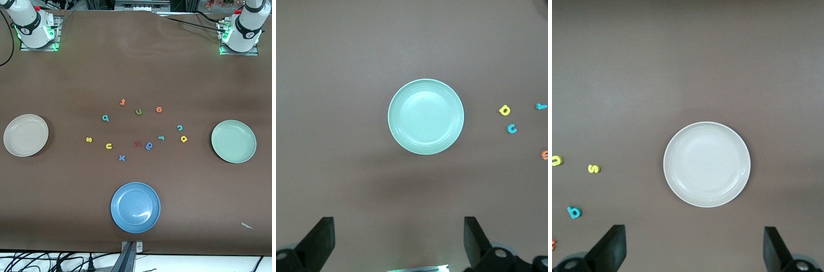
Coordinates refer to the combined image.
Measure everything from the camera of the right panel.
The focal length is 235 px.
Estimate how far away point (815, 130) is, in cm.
53.7
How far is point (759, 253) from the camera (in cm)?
57.6
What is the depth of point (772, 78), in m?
0.53
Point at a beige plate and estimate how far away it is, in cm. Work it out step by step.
Pixel: (706, 163)
Endpoints: (663, 164), (751, 164)
Apparent size = 751 - 663 = 88 px
Physical size ≈ 20.0 cm
Depth = focal length · physical size / apparent size = 235 · 20.0 / 88 = 53.4 cm
